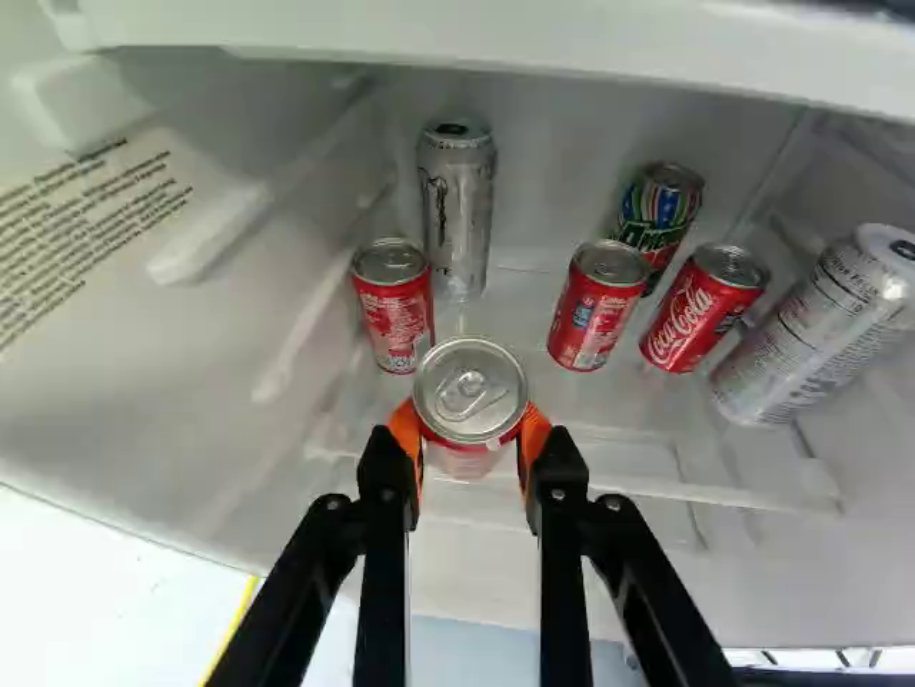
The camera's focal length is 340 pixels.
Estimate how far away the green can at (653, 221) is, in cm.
31.2
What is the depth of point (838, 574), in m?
0.236
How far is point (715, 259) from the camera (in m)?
0.257
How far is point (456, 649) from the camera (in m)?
0.475
